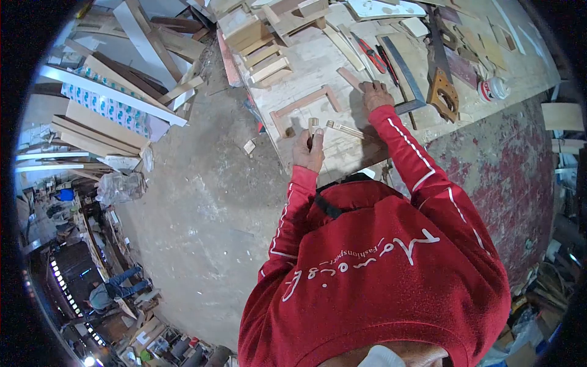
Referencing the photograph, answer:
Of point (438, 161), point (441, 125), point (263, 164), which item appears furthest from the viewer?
point (263, 164)

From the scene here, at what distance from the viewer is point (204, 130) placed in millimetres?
1428

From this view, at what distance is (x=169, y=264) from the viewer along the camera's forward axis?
188.9cm

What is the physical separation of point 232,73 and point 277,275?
29.20 inches

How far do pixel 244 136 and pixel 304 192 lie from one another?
1.14 meters

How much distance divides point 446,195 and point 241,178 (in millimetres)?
1390

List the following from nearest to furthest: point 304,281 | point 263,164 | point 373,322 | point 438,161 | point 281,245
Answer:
point 373,322 → point 304,281 → point 281,245 → point 438,161 → point 263,164

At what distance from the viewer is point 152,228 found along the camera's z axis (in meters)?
1.89

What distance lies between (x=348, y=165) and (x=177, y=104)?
172.9 cm

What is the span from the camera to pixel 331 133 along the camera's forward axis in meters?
0.53

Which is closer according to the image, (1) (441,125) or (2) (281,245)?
(2) (281,245)

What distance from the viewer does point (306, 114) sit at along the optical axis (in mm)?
529

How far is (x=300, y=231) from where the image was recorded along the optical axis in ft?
1.27

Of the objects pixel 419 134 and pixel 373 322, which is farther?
pixel 419 134

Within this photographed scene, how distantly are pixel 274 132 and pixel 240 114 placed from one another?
94.5 centimetres

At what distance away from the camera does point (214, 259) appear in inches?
66.74

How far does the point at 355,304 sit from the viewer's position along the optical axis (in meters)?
0.16

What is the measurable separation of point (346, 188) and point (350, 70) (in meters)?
0.35

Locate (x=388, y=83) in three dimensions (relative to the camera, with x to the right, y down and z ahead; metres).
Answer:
(0.253, -0.320, 0.458)

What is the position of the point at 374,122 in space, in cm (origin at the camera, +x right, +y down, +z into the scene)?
(17.5, -16.7, 41.9)

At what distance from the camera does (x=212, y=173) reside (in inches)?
57.89

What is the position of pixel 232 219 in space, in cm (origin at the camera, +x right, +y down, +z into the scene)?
(-60.2, 24.8, 150.5)

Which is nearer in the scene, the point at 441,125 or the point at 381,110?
the point at 381,110
